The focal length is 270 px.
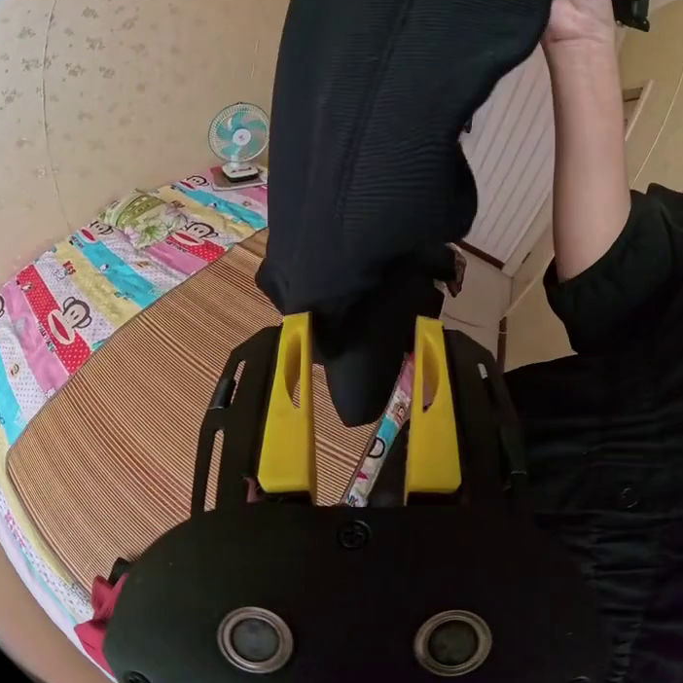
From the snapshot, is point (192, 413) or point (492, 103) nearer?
point (192, 413)

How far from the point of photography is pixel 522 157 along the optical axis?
5.477 feet

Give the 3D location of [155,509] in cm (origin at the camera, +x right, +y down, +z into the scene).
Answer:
(-40.2, 35.9, 45.0)

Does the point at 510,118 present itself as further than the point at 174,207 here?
Yes

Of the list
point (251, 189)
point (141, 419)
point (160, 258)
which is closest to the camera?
point (141, 419)

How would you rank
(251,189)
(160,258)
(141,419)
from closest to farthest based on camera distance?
(141,419), (160,258), (251,189)

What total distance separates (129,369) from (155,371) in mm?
79

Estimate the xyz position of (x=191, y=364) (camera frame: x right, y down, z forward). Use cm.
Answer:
(-40.3, 6.5, 68.0)

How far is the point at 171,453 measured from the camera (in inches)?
20.97

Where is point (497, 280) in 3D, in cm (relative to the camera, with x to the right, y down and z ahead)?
(163.0, -62.4, 252.8)

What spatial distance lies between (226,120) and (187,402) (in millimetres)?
1373

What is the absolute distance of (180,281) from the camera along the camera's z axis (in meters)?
0.849

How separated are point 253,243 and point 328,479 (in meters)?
0.897

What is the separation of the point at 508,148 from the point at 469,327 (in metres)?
1.605

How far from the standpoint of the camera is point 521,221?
83.46 inches

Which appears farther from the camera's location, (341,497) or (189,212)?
(189,212)

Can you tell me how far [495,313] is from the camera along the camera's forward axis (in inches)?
85.21

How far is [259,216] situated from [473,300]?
187.5 cm

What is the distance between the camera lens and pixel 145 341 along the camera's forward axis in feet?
2.231

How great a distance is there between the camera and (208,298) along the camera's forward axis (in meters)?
0.830

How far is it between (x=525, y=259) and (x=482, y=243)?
48.8 cm

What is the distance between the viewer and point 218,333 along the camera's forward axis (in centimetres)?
76.1

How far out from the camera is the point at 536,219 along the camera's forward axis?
2012mm
